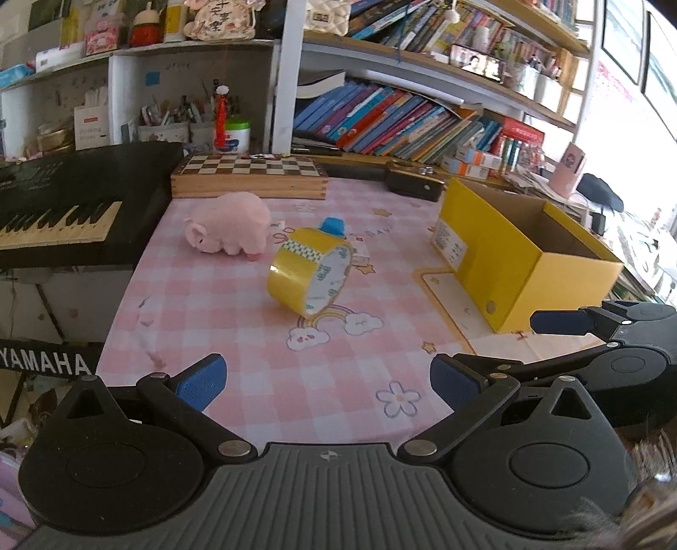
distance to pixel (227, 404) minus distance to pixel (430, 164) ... -595 millimeters
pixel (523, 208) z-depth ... 484 millimeters
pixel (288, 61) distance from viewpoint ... 530 millimeters
